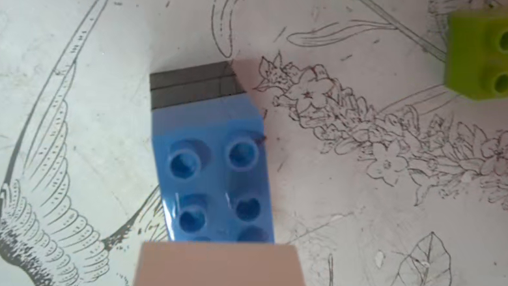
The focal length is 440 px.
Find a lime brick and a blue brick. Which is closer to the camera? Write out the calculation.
Lime brick: pixel (503, 38), depth ~ 17.1 cm
Blue brick: pixel (208, 135), depth ~ 12.1 cm
Compare the depths: 12.1 < 17.1
Answer: blue brick
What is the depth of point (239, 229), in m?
0.13
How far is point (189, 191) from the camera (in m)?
0.12
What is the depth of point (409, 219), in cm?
21.1
